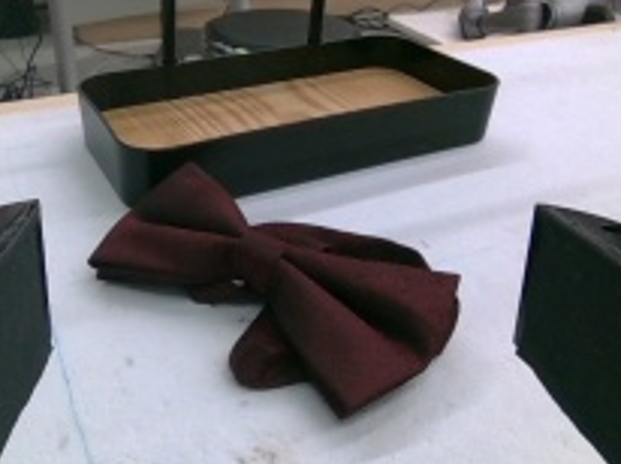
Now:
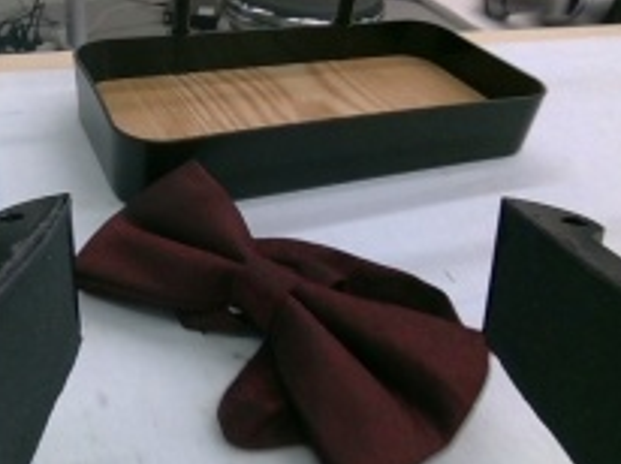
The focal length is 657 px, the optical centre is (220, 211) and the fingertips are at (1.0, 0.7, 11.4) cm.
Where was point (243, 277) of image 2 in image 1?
[241, 249]
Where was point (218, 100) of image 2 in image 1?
[208, 118]
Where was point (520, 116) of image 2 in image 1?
[477, 106]
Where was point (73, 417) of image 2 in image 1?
[105, 376]
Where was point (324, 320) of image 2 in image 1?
[311, 275]
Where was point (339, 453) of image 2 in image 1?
[333, 379]
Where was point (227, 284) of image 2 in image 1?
[228, 257]
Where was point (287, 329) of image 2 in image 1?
[282, 287]
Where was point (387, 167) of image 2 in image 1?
[364, 161]
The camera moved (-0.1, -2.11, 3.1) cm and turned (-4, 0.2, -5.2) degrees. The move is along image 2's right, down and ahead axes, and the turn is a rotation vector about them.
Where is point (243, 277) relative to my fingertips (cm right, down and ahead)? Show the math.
Match in image 1: (241, 249)
Lens distortion: small
Without the rotation = (241, 249) rotated by (4, -0.2, 5.2) degrees = (237, 205)
Shift in y = 205 - 277 = -72 px
Pixels from centre = 205 - 211 = -6 px
Depth = (focal length * move down - pixels from centre * move ahead) / shift = (657 * (-2.11) - (-6) * 3.1) / (-72) = (-1386.27 - (-18.6)) / (-72) = -1367.67 / (-72) = 19.0 cm
Right of the camera = (x - centre x) * depth / focal length = (243 - 220) * 19.0 / 657 = 0.7 cm
Down from the camera = (y - centre y) * depth / focal length = (277 - 211) * 19.0 / 657 = 1.9 cm
Offset = (right, down, depth) - fingertips = (0.7, 1.9, 19.0) - (1.0, 0.7, 11.4) = (-0.3, 1.2, 7.6) cm
Between the fingers? no
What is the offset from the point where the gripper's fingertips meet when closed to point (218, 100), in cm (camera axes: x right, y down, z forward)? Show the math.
Match in image 1: (208, 118)
Lens distortion: small
Without the rotation = (208, 118) rotated by (4, -0.2, 5.2) degrees = (216, 70)
Shift in y = 70 - 100 = -30 px
Pixels from centre = 70 - 211 = -141 px
Depth = (focal length * move down - pixels from centre * move ahead) / shift = (657 * (-2.11) - (-141) * 3.1) / (-30) = (-1386.27 - (-437.1)) / (-30) = -949.17 / (-30) = 31.6 cm
Right of the camera = (x - centre x) * depth / focal length = (218 - 220) * 31.6 / 657 = -0.1 cm
Down from the camera = (y - centre y) * depth / focal length = (100 - 211) * 31.6 / 657 = -5.3 cm
Offset = (right, down, depth) - fingertips = (-0.1, -5.3, 31.6) - (1.0, 0.7, 11.4) = (-1.1, -6.0, 20.2) cm
Between the fingers? no
